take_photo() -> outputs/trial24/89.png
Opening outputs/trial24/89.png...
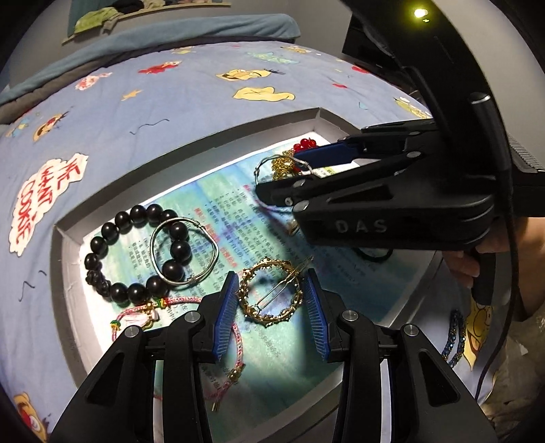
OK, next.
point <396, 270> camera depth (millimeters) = 141
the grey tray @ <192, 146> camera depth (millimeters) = 155
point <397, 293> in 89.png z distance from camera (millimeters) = 130
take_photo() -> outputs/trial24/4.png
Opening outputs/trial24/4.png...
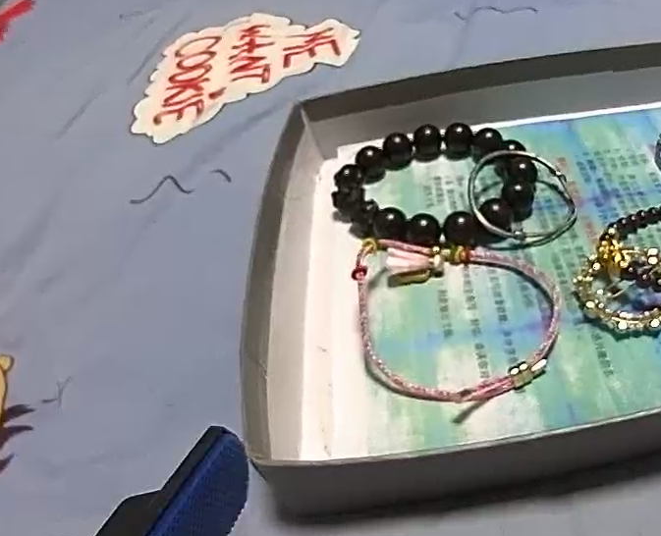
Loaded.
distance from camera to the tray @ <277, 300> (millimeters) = 223
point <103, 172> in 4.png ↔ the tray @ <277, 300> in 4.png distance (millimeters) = 181
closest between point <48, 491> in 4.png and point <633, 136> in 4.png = point <48, 491> in 4.png
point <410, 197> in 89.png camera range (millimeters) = 57
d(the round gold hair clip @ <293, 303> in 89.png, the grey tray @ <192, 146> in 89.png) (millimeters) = 141
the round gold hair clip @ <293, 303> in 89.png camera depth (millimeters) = 122
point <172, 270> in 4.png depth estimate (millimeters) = 272
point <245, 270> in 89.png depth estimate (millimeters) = 130
